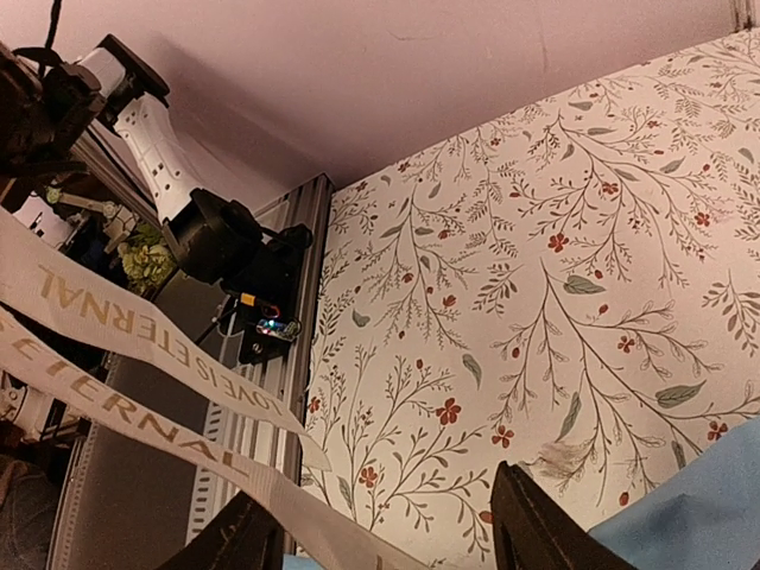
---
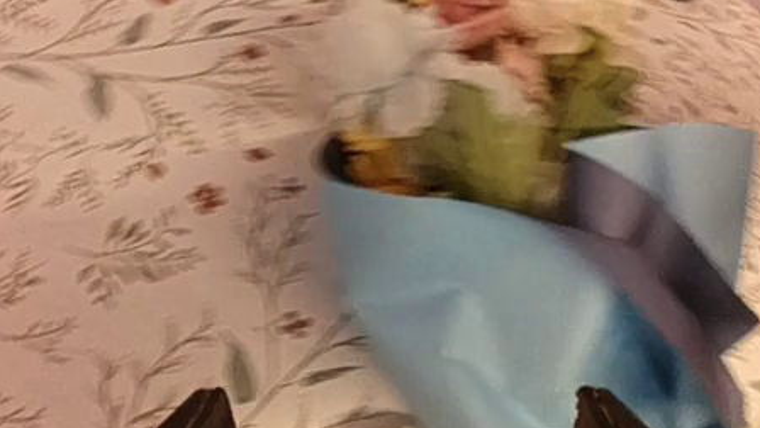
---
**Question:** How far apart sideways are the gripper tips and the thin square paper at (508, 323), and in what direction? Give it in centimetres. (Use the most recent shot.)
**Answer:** Estimate: 3.7 centimetres right.

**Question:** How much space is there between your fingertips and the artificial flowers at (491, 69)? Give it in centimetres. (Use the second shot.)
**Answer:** I estimate 17.1 centimetres.

